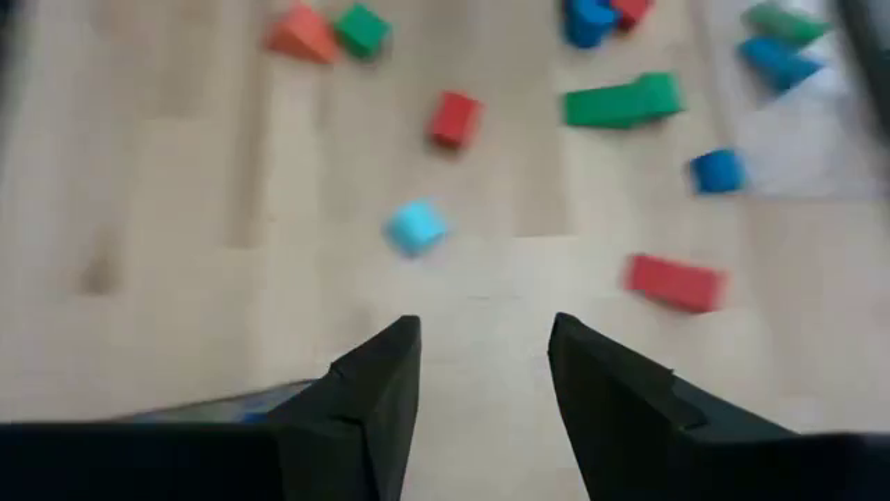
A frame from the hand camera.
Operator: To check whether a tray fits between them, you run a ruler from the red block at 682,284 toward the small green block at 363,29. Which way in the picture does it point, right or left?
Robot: left
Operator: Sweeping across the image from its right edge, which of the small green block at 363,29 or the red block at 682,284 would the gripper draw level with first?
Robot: the red block
